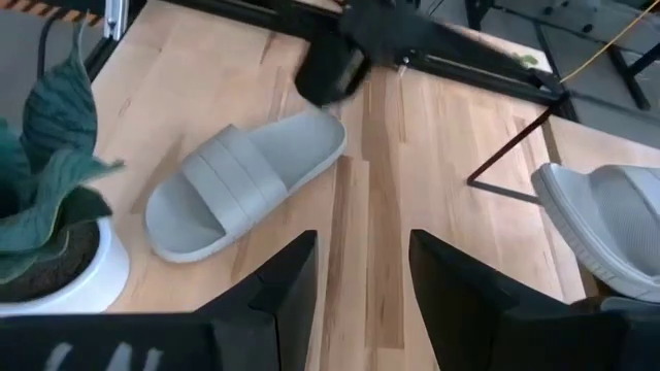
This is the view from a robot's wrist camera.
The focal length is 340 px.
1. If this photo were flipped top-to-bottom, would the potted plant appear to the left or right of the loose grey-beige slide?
Left
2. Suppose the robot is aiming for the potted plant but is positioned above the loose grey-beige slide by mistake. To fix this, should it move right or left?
Left
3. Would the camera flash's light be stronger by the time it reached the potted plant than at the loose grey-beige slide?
Yes
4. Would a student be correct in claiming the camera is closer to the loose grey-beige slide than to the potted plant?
No
